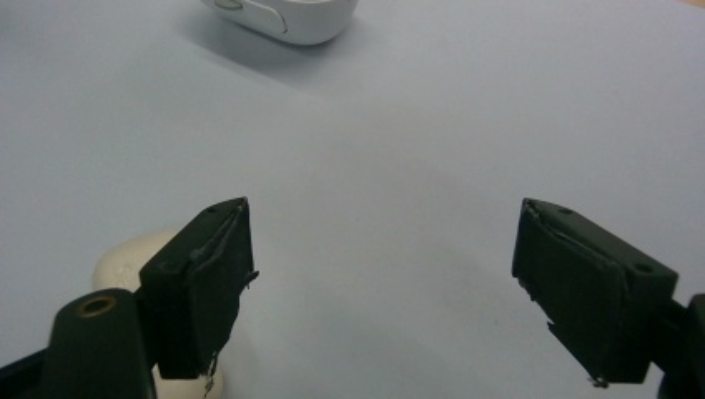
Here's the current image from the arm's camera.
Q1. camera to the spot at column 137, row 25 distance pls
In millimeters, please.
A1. About 296 mm from the camera.

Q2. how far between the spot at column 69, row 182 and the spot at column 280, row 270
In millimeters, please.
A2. Looks like 150 mm.

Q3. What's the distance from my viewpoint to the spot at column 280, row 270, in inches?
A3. The spot at column 280, row 270 sits about 7.8 in away.

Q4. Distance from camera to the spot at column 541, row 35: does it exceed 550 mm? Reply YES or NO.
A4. NO

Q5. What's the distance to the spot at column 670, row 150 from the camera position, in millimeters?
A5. The spot at column 670, row 150 sits about 237 mm away.

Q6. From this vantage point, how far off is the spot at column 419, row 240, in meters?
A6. Roughly 0.207 m.

